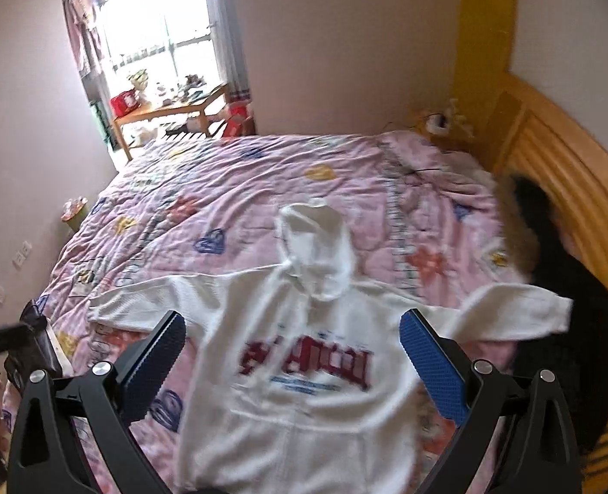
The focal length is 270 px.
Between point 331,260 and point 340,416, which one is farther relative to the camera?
point 331,260

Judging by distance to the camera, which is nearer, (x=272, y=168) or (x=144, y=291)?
(x=144, y=291)

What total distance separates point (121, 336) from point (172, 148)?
43.51 inches

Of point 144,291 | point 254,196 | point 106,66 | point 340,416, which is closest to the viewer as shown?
point 340,416

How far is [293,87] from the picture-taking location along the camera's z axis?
1.697 meters

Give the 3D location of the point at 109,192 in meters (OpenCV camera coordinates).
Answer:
(-0.990, -0.271, 1.071)

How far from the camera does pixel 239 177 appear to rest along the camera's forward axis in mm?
1083

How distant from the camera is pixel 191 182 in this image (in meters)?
1.085

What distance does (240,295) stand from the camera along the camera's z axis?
0.711 metres

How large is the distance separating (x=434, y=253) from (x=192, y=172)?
1.076 meters

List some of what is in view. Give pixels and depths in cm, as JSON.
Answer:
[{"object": "white hoodie", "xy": [305, 385], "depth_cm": 56.2}, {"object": "bed", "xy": [249, 173], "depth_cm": 110.2}]

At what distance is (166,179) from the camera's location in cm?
111.8

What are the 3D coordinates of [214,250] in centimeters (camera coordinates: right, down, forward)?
(-29.1, 1.1, 84.0)

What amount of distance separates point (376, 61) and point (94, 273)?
79.93 inches

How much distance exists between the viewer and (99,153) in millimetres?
1754

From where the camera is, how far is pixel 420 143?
3.507 feet

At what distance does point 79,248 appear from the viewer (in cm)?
83.2

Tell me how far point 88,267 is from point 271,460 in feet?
3.009
